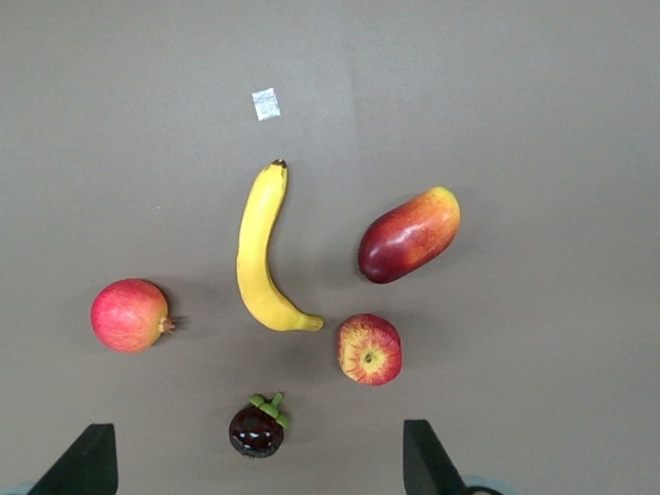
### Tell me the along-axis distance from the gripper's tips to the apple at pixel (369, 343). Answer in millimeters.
About 326 millimeters.

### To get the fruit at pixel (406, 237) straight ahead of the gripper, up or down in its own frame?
In gripper coordinates, the vertical direction toward the fruit at pixel (406, 237) is up.

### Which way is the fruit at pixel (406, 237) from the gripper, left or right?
Should be right.

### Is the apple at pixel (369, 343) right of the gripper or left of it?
I'd say right.

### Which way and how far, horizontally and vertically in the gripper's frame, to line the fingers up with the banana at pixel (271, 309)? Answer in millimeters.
The gripper should go 14 millimeters to the left and 33 millimeters down.

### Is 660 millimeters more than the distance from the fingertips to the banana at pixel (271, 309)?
yes

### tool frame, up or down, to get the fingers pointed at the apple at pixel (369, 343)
For pointing at the apple at pixel (369, 343), the required vertical shift in the gripper's frame is down.

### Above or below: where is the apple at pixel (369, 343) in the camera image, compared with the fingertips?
The apple at pixel (369, 343) appears above the fingertips in the camera image.

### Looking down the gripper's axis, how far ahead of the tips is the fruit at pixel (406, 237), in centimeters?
Something like 32.0 centimeters.

